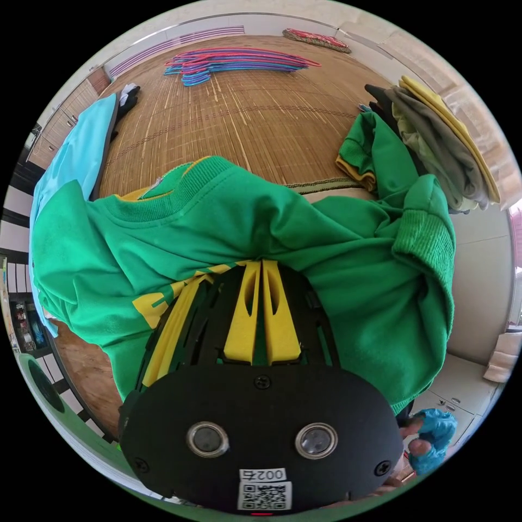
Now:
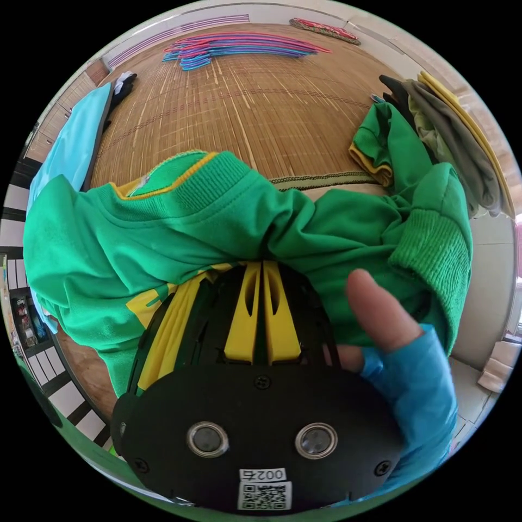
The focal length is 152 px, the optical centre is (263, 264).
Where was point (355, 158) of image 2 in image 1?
[341, 167]
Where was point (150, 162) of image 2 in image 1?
[159, 172]
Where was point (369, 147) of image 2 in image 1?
[354, 156]
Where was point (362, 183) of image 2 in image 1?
[347, 187]
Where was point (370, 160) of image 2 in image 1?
[355, 168]
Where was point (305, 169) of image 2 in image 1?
[296, 178]
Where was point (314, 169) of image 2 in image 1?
[303, 178]
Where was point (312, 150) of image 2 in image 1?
[302, 161]
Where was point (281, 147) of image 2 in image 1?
[274, 160]
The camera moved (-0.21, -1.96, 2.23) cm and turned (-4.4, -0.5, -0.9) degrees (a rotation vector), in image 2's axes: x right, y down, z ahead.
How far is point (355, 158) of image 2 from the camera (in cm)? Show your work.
Match in image 1: (341, 167)
Lens distortion: too large to triangulate
Depth: about 16.8 cm
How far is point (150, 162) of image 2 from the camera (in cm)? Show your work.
Match in image 1: (159, 172)
Lens distortion: too large to triangulate
Depth: about 16.1 cm
